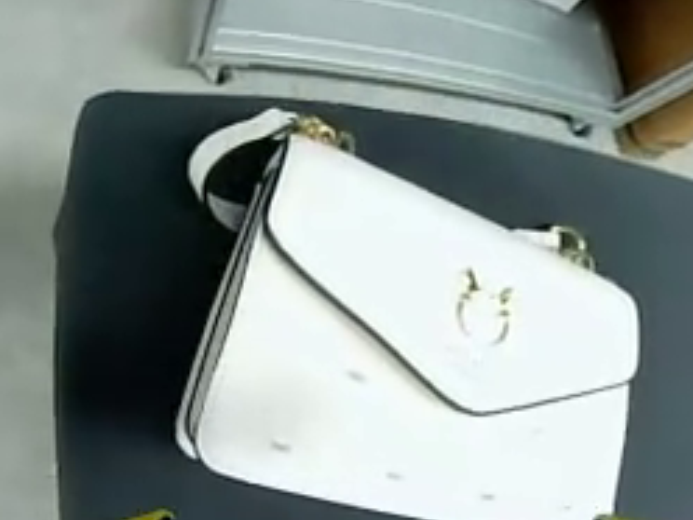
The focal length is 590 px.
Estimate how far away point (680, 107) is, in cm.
116.5
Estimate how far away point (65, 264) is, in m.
0.238
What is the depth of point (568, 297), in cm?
26.2
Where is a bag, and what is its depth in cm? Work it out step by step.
Pixel: (412, 370)
Edges: (376, 509), (475, 212)
Apparent size = sqrt((475 - 376)**2 + (509 - 212)**2) = 313 px
Real size ~ 12.8 cm
Distance = focal length * real size / apparent size = 590 * 12.8 / 313 = 24.1 cm
